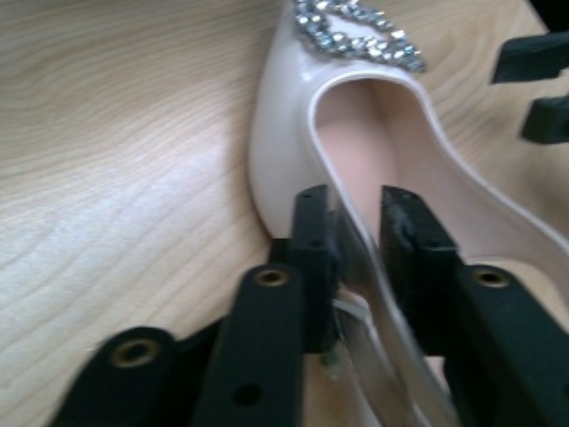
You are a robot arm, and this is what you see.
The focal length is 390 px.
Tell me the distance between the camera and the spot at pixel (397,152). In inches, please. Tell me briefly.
I'd say 7.0 inches.
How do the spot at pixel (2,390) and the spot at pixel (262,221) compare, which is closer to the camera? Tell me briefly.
The closer one is the spot at pixel (2,390).
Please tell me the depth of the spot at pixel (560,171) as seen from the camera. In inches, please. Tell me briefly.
Roughly 11.7 inches.
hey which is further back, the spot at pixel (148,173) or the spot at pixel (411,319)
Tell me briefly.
The spot at pixel (148,173).
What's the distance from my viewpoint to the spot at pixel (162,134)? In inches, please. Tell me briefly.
About 5.7 inches from the camera.
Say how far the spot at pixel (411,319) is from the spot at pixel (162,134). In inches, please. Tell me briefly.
It's about 4.3 inches.
